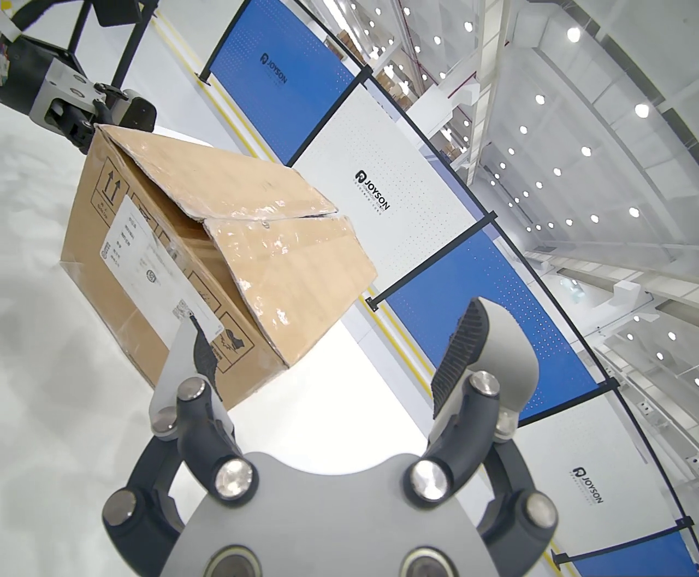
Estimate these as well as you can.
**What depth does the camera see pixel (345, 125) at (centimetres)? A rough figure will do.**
That's 220 centimetres.

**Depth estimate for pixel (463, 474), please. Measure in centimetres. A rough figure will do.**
I'd estimate 6 centimetres.

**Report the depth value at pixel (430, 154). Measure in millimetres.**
2108 millimetres, roughly.

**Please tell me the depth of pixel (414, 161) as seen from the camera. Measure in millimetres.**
2085 millimetres from the camera.

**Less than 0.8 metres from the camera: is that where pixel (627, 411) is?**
No

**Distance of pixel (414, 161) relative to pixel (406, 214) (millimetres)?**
It comes to 424 millimetres.

